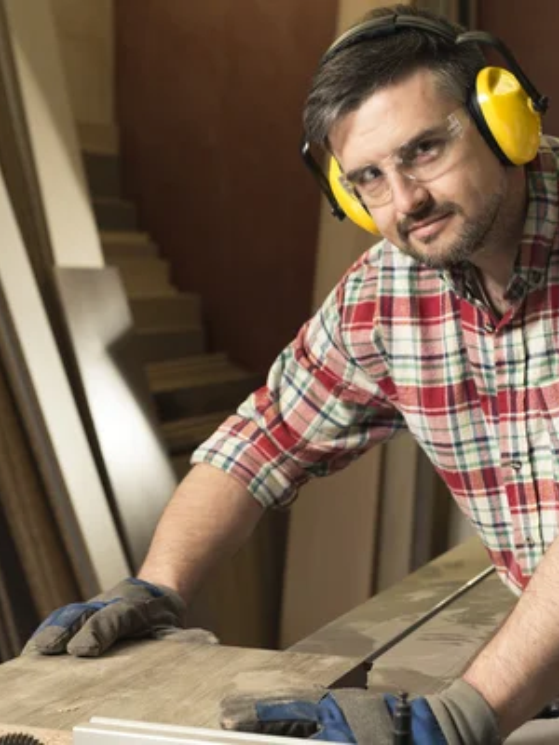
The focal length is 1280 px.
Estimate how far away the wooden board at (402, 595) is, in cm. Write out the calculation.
Endpoints: (296, 651), (480, 542)
Real size ≈ 39.3 cm
Apparent size = √((480 − 296)² + (651 − 542)²) = 214 px
Distance from the camera = focal length × real size ÷ apparent size = 1280 × 39.3 ÷ 214 = 235.1 cm
